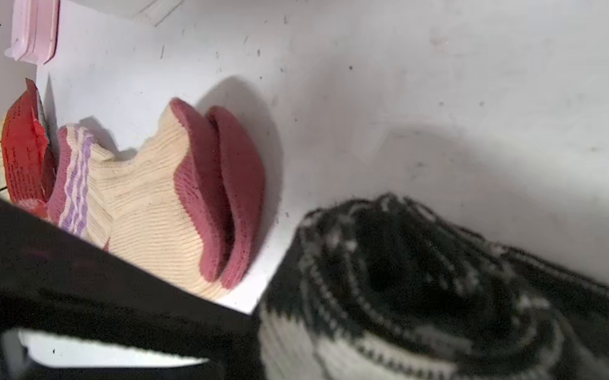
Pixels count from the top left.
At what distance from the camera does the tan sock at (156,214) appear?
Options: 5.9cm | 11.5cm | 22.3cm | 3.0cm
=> 22.3cm
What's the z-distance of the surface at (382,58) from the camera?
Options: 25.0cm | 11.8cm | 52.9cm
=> 11.8cm
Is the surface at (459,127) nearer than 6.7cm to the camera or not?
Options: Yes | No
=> No
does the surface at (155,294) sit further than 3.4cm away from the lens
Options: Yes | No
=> Yes
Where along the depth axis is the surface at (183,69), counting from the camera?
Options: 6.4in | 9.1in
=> 9.1in
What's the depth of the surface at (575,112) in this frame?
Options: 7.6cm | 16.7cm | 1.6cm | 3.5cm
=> 7.6cm
